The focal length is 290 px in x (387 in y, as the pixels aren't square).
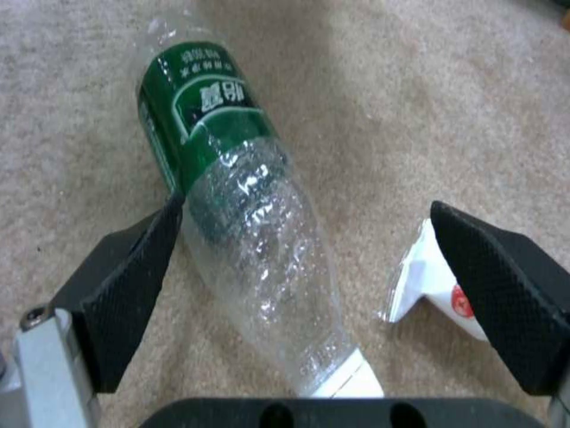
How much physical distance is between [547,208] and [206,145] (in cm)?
28.5

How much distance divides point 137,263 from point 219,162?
48 mm

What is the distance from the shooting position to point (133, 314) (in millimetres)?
86

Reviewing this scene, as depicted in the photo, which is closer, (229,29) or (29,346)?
(29,346)

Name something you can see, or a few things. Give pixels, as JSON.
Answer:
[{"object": "bottle", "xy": [250, 207]}]

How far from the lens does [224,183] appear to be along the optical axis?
0.396ft

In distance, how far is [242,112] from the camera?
13.2cm

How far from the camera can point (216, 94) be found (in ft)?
0.433

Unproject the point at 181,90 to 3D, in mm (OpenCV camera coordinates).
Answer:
(-48, -43, 131)

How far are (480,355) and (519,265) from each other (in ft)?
0.380

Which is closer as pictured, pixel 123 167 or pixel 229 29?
pixel 123 167

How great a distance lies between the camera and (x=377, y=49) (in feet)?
1.013

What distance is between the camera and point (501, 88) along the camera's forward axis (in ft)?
1.087

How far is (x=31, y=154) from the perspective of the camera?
0.552ft

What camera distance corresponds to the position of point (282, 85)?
9.68 inches

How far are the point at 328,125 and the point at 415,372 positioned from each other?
0.485ft

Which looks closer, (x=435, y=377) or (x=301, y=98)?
(x=435, y=377)

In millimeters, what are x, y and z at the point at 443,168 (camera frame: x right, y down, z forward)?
(132, -29, 240)
